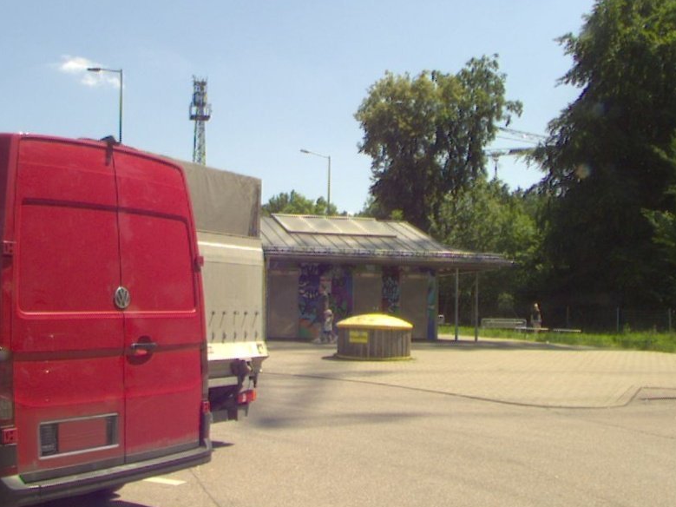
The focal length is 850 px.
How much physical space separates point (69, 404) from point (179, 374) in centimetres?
100

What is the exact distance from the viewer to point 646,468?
8.23 meters

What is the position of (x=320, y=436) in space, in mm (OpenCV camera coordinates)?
(-218, 2065, 9960)

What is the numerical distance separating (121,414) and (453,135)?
2397 inches

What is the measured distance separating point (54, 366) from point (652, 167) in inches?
1974

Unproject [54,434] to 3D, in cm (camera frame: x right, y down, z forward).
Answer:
(-169, 104, 491)

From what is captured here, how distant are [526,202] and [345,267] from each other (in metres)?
29.8

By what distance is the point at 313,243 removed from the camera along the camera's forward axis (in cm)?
2917

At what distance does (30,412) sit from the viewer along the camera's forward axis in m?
4.78

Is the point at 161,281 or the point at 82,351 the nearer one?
the point at 82,351

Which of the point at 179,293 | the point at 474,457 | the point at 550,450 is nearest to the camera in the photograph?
the point at 179,293

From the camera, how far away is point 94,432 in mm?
5182

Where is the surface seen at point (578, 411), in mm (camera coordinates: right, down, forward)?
(3506, 2233, 12794)

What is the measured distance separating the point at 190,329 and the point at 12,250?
62.9 inches

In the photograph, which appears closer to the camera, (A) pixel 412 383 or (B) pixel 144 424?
(B) pixel 144 424

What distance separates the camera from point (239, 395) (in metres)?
9.20

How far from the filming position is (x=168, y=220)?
19.5 ft

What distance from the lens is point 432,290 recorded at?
3091 cm

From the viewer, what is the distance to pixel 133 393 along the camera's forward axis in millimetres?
5426

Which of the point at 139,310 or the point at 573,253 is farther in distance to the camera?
the point at 573,253

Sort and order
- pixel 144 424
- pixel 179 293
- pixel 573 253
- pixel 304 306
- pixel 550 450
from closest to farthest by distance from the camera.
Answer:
1. pixel 144 424
2. pixel 179 293
3. pixel 550 450
4. pixel 304 306
5. pixel 573 253

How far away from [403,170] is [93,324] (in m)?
61.2

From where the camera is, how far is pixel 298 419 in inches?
455
